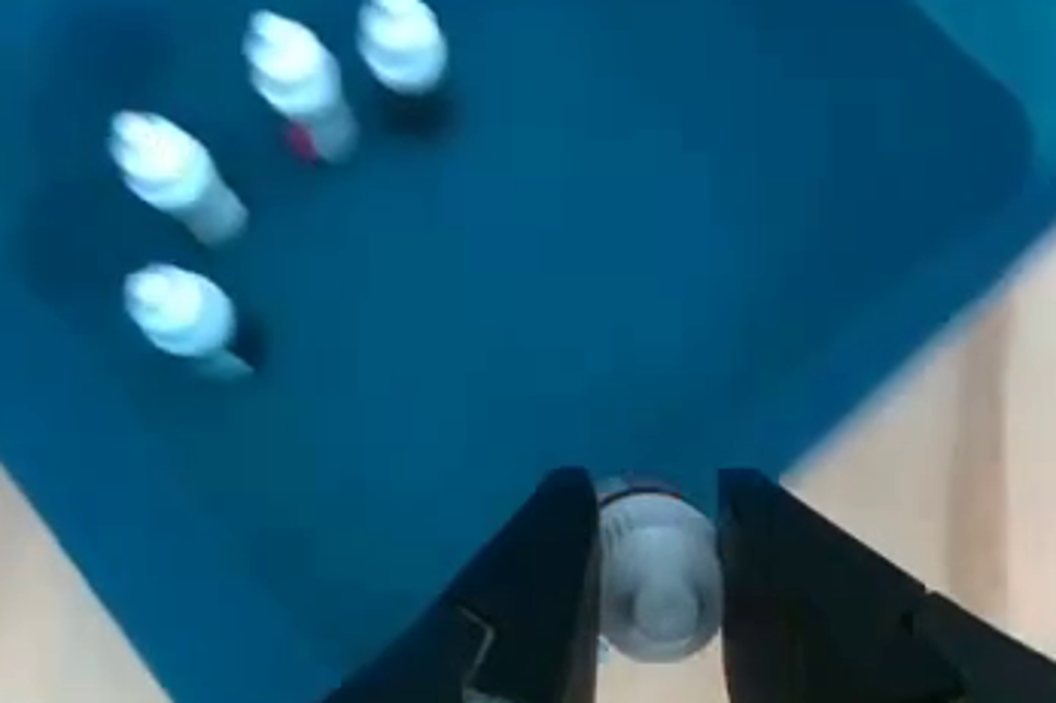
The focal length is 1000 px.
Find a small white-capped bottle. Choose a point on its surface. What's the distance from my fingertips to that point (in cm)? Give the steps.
Where the fingertips would meet: pixel (675, 526), depth ~ 10.9 cm
Small white-capped bottle: pixel (655, 567), depth ~ 10.0 cm
Forward = object depth - fingertip depth = 10.0 - 10.9 = -0.9 cm
Right of the fingertips ~ -0.3 cm
Down from the fingertips ~ 0.3 cm
Total distance = sqrt(forward**2 + right**2 + down**2) = sqrt((-0.9)**2 + (-0.3)**2 + 0.3**2) = 1.0 cm
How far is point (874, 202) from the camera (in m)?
0.261
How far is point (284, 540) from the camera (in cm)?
23.5
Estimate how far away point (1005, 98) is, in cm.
26.9
